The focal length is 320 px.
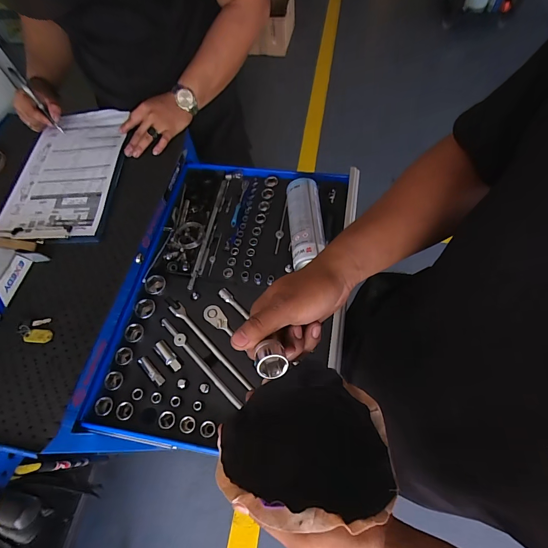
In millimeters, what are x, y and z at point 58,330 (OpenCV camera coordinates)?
(-345, 91, 508)

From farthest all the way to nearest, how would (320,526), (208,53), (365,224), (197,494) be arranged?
(197,494), (208,53), (365,224), (320,526)

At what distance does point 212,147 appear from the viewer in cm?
97.4

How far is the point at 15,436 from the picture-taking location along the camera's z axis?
0.431m

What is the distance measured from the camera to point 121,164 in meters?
0.678

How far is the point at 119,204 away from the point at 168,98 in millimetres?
259

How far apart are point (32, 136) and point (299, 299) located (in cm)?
80.2

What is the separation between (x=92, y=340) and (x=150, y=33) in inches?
23.31

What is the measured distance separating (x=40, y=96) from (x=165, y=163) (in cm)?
33.0

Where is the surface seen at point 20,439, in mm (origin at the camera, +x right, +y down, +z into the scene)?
(-350, 230, 428)

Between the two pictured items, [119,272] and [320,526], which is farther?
[119,272]

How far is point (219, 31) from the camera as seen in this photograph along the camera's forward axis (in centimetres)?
62.5

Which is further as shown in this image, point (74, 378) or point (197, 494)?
point (197, 494)

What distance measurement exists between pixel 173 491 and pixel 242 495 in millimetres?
1215

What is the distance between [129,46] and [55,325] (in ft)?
1.834

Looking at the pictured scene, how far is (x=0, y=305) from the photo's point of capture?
522mm

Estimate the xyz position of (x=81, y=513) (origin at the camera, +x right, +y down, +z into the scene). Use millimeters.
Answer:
(-684, 853, 1082)

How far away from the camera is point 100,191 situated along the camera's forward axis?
641 millimetres

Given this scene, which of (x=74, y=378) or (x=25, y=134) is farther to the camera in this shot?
(x=25, y=134)

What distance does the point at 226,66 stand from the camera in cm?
68.0

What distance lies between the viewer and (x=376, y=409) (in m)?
0.326

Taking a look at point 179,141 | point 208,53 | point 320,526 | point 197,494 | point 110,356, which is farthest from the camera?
point 197,494

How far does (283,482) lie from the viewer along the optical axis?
25.4 centimetres
